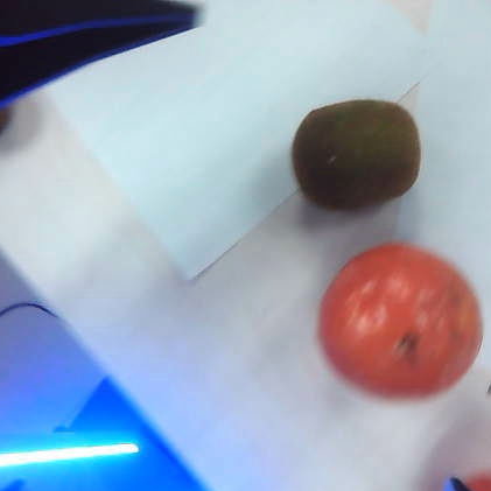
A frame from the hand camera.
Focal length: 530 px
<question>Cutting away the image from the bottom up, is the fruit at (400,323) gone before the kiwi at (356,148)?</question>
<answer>yes</answer>
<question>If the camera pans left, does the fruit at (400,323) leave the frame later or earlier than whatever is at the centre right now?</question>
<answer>earlier</answer>
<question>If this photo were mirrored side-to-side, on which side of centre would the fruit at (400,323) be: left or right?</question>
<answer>left</answer>
